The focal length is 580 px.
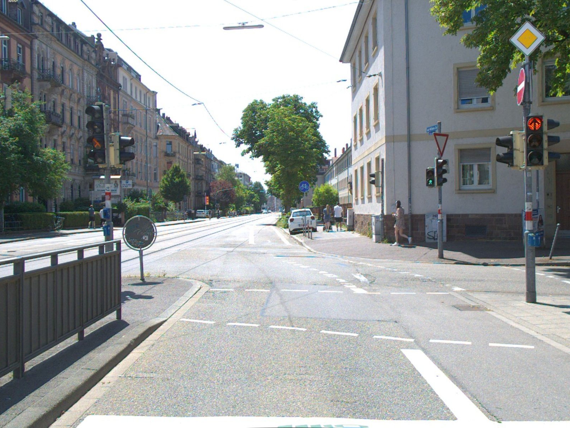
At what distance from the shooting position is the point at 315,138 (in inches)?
2528

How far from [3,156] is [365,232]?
21.9 metres

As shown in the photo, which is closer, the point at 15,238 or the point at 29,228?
the point at 15,238

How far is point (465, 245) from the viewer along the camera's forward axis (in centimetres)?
2055

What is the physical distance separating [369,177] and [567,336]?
21.6m

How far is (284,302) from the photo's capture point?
9.71 meters

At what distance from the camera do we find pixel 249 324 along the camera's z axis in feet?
25.8

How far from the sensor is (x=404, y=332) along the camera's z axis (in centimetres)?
749

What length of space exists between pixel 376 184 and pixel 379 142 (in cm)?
227

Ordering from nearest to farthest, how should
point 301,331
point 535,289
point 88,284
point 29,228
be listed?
point 88,284, point 301,331, point 535,289, point 29,228

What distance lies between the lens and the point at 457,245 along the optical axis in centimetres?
2079

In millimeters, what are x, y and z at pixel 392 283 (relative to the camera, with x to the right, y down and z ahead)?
(2322, 1426, 12362)

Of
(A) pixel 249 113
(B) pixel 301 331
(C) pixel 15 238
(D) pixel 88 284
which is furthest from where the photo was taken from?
(A) pixel 249 113

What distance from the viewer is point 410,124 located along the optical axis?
22.9m

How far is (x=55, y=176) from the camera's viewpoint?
38761 mm

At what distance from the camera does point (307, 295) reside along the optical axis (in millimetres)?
10399

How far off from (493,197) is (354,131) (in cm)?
1336

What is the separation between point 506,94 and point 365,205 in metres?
10.00

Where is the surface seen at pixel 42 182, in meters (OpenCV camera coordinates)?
(-15.23, -1.88, 36.37)

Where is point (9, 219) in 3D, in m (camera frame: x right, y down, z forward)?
(-19.79, 0.39, 41.55)

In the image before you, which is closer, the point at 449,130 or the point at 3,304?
the point at 3,304

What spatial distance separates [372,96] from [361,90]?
14.3 ft

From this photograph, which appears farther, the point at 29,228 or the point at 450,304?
the point at 29,228
